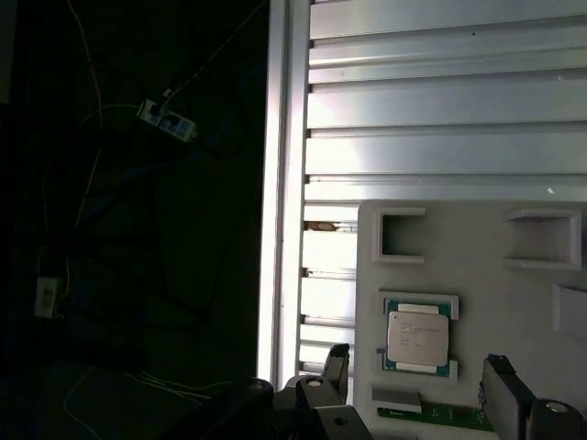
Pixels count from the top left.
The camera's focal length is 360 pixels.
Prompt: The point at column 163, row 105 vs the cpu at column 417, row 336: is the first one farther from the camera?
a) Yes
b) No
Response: a) Yes

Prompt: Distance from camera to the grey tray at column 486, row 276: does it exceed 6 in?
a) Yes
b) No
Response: a) Yes

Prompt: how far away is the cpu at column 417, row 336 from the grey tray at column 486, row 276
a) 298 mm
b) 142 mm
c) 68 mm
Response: c) 68 mm

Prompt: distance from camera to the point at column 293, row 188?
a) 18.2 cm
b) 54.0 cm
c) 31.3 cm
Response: c) 31.3 cm

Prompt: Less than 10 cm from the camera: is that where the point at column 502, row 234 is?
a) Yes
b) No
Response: b) No

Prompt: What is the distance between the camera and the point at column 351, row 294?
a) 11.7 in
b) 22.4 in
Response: a) 11.7 in

